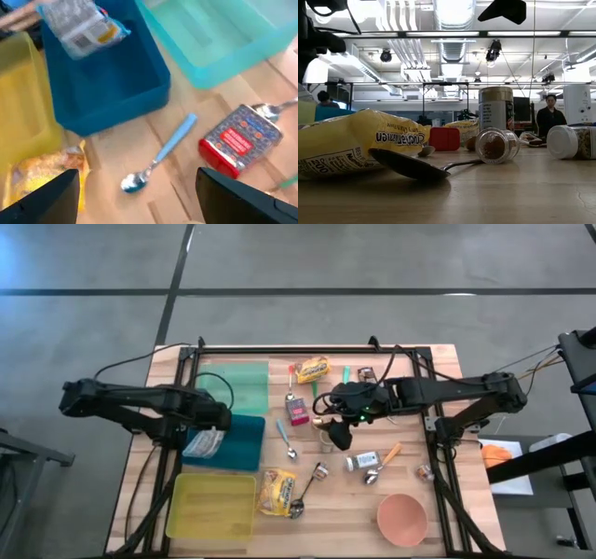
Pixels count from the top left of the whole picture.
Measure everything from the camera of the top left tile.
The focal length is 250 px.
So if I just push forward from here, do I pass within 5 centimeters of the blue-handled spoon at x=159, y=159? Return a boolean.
false
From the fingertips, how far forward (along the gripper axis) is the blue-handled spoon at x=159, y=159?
9.8 inches or so.
